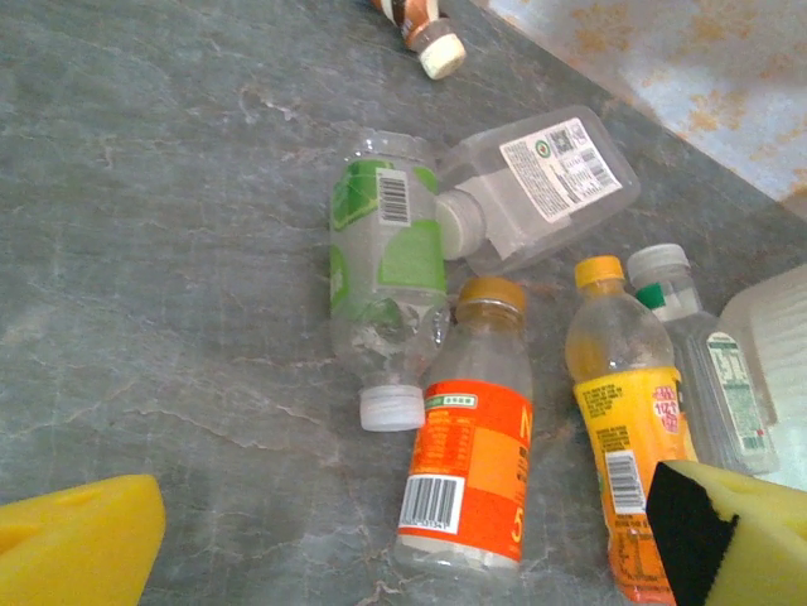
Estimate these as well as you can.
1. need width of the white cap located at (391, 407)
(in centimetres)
~3.1 cm.
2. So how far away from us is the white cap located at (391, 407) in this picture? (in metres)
~0.239 m.
